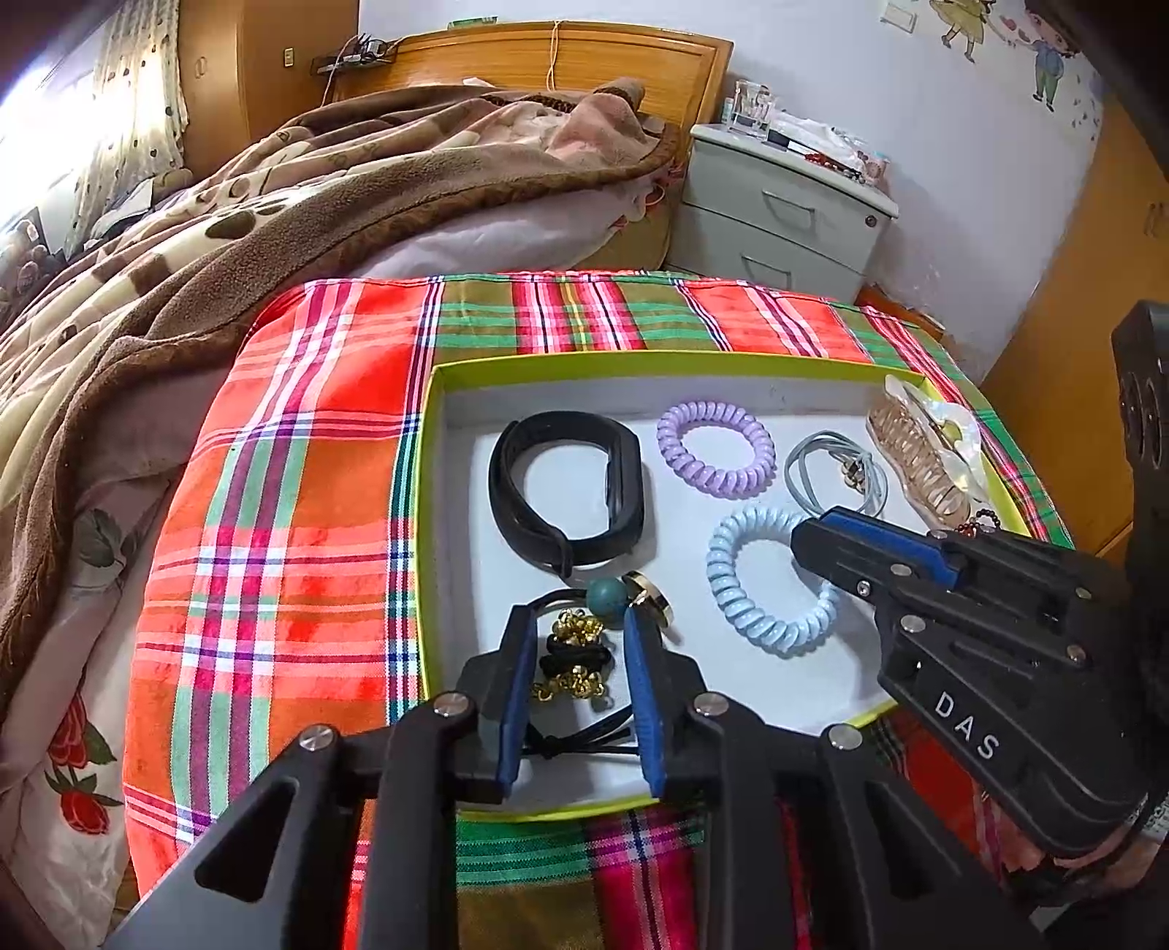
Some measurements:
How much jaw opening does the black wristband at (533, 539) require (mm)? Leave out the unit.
51

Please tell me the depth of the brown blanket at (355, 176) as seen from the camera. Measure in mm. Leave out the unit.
326

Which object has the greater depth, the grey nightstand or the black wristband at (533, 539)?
grey nightstand

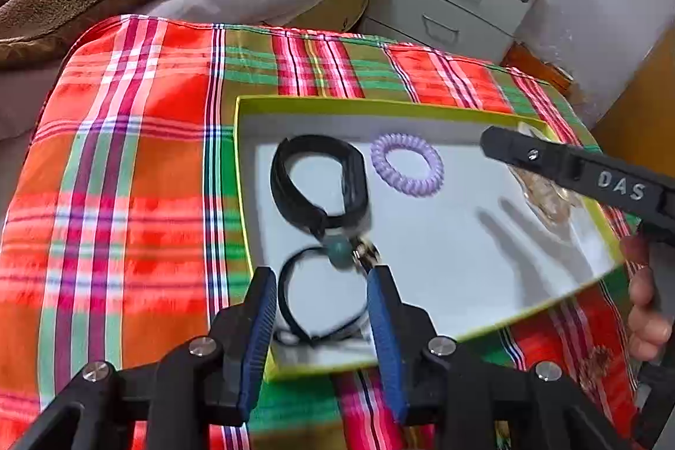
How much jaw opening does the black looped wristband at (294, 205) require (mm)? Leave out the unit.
53

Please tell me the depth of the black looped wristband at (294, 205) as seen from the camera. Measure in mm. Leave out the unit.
185

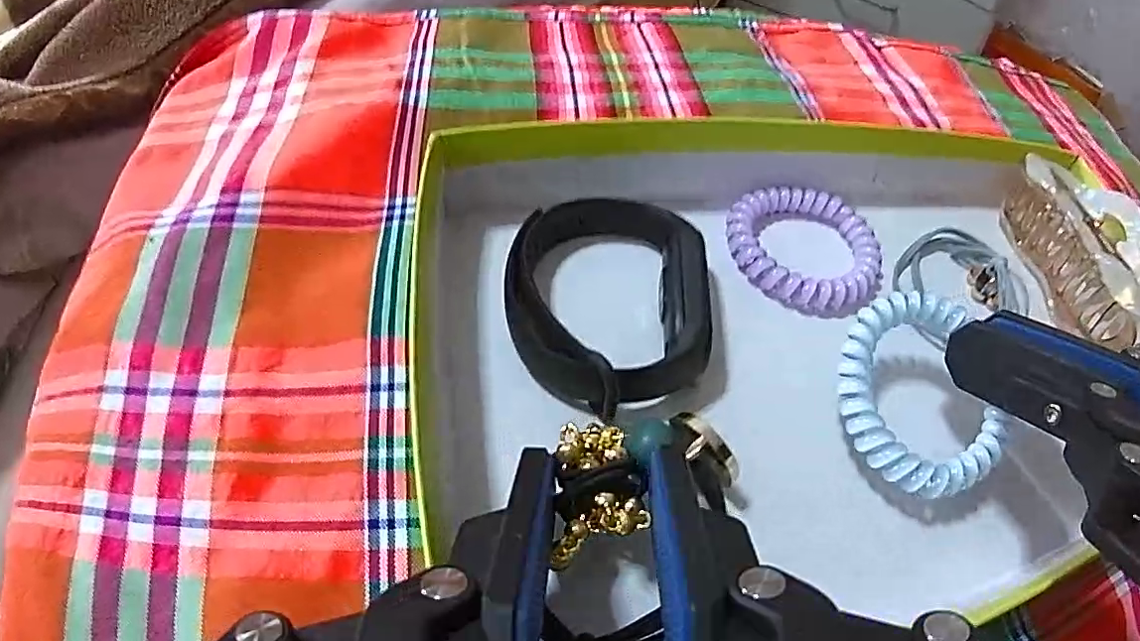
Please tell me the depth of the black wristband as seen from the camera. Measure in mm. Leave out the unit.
143

